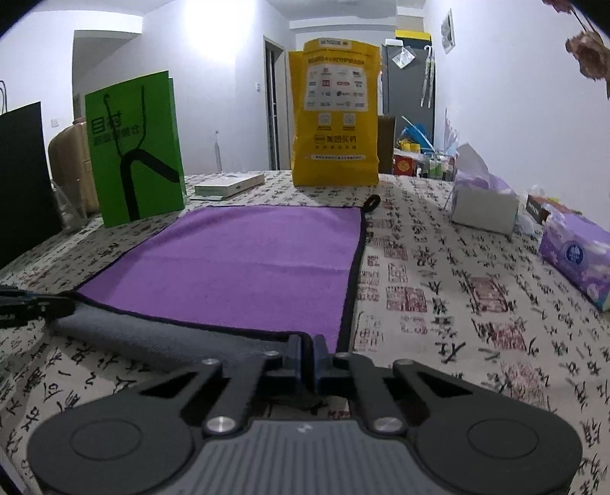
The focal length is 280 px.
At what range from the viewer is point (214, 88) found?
7.693ft

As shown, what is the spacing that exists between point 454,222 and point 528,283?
0.171 m

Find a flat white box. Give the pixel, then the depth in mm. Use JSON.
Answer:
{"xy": [228, 185], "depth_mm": 512}

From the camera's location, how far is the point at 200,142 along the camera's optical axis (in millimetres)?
2667

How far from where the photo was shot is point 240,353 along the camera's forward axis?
143 millimetres

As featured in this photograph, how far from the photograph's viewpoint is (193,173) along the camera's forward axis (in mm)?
2863

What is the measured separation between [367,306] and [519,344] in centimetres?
12.9

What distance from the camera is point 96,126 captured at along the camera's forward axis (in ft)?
1.133

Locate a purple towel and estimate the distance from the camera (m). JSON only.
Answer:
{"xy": [248, 262], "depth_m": 0.284}

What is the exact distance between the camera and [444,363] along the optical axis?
165 mm

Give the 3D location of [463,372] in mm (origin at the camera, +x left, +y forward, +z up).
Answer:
(-100, 156, -63)

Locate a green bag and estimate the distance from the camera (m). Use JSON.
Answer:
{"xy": [133, 152], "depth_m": 0.396}

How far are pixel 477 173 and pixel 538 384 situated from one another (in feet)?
1.073

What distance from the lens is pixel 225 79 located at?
7.479 ft

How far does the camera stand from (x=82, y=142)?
434 millimetres

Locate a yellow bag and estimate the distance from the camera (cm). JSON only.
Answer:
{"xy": [336, 114], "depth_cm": 46.2}

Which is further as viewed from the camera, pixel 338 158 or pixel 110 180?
pixel 338 158

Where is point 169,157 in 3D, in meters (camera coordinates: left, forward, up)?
(0.243, 0.427, 0.208)

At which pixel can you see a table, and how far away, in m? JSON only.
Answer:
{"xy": [438, 304], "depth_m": 0.217}

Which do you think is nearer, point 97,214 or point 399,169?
point 97,214

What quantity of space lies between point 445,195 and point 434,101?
2.645 meters

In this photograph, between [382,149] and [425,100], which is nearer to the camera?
[382,149]
